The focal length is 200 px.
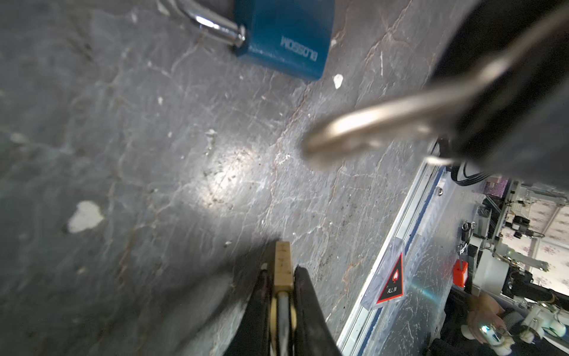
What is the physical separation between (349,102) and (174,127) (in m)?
0.093

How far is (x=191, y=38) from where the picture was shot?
0.061 metres

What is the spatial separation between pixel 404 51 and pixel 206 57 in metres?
0.145

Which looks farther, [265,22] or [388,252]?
[388,252]

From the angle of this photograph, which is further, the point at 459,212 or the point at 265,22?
the point at 459,212

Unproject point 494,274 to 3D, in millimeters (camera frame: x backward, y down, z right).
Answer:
(-676, 337, 716)

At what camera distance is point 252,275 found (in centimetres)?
9.5

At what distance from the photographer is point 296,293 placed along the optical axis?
0.246 feet

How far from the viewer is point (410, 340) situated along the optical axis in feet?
1.126

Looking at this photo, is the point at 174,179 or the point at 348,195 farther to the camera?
the point at 348,195

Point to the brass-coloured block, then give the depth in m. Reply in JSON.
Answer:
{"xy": [283, 265], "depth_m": 0.085}

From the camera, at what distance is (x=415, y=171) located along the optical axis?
0.205 meters

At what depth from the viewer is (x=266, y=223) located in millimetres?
95

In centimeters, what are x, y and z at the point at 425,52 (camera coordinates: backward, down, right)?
(-16.4, -9.0, 11.7)

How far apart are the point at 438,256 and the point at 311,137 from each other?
402mm

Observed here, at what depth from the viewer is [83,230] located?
55 mm

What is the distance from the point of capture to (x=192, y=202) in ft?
0.234

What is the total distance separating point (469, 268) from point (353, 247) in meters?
0.704
